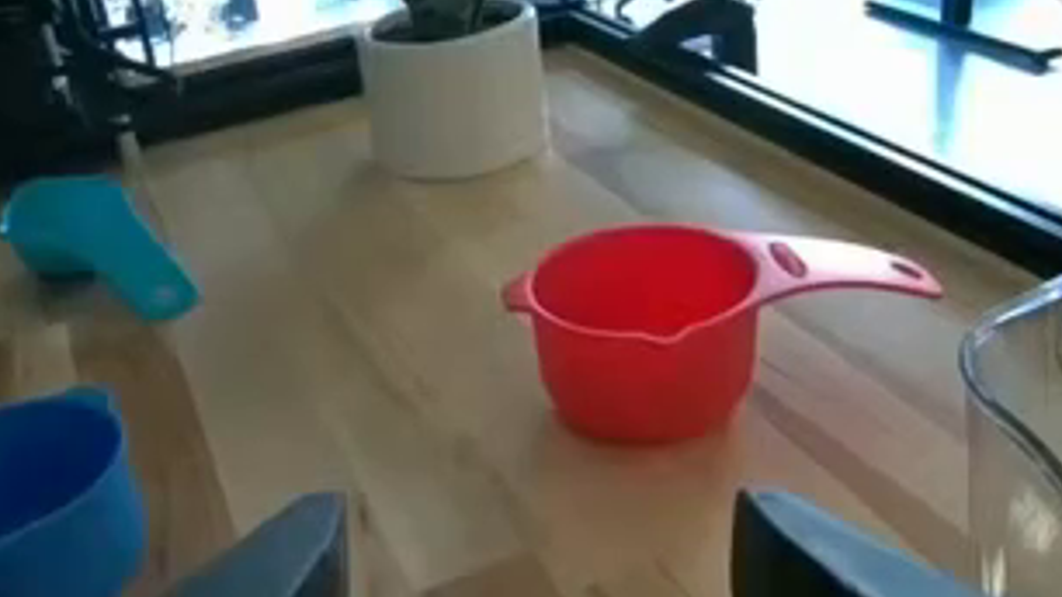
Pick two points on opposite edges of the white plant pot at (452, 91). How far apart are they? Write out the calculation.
Real size ≈ 9.5 cm
Edge pixels: (369, 104), (544, 78)
Size in the image = sqrt((544 - 369)^2 + (104 - 78)^2) = 177 px
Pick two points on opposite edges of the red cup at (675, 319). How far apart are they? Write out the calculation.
Real size ≈ 11.3 cm
Edge pixels: (546, 380), (838, 244)
Size in the image = sqrt((838 - 546)^2 + (380 - 244)^2) = 322 px
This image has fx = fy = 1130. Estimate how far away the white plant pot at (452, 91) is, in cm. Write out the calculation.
Depth = focal length * real size / size in the image = 1130 * 9.5 / 177 = 60.6 cm
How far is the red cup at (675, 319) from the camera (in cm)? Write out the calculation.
Depth = focal length * real size / size in the image = 1130 * 11.3 / 322 = 39.7 cm
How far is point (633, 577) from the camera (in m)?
0.33
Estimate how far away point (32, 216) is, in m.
0.56
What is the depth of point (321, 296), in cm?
50.8
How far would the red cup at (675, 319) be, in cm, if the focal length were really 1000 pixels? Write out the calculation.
Depth = focal length * real size / size in the image = 1000 * 11.3 / 322 = 35.1 cm
